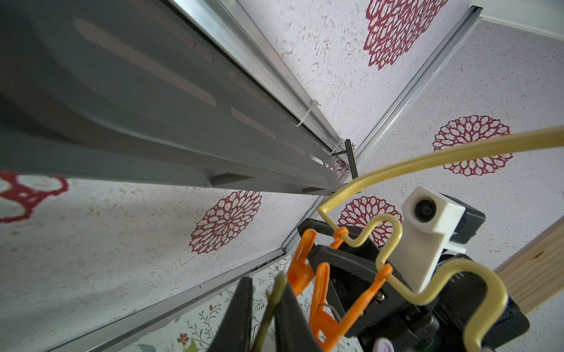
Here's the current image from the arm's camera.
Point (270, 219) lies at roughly 56 cm from the camera.
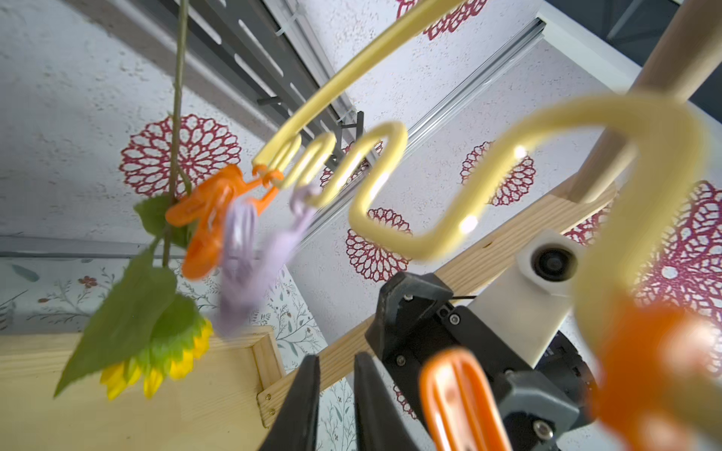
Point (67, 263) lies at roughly 33 cm from the camera.
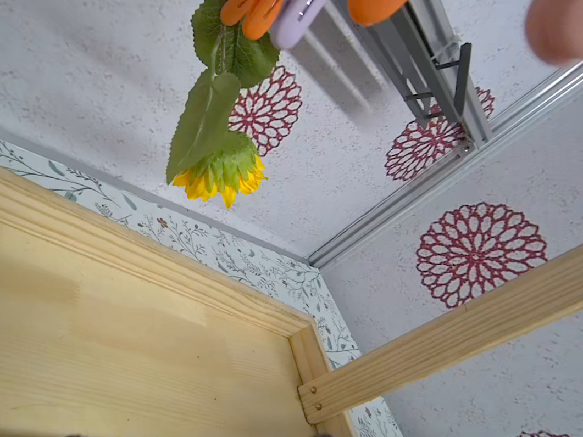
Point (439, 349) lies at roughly 46 cm from the camera.
